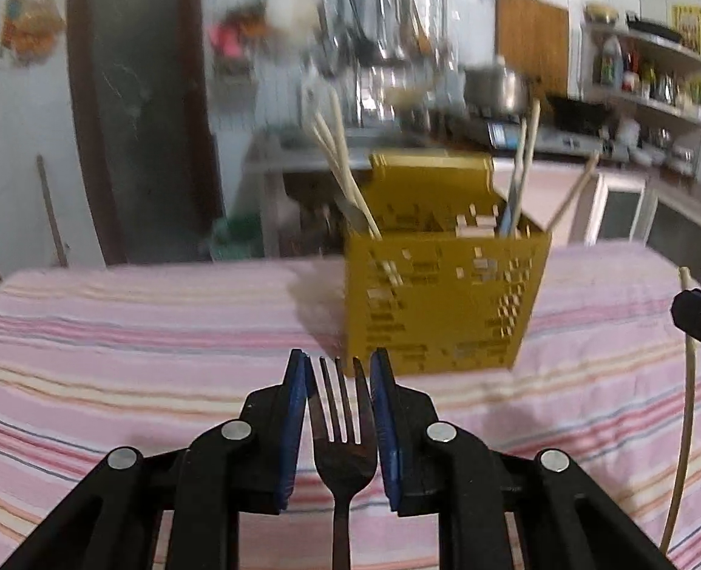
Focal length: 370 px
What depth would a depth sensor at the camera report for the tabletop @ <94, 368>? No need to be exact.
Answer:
0.28 m
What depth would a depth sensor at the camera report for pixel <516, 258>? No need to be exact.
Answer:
0.25 m
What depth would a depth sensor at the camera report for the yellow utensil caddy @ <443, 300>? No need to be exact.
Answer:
0.27 m
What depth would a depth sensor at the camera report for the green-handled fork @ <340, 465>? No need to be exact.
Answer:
0.10 m
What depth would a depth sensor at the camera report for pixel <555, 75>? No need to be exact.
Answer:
1.39 m
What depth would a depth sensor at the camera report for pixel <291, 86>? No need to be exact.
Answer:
1.30 m
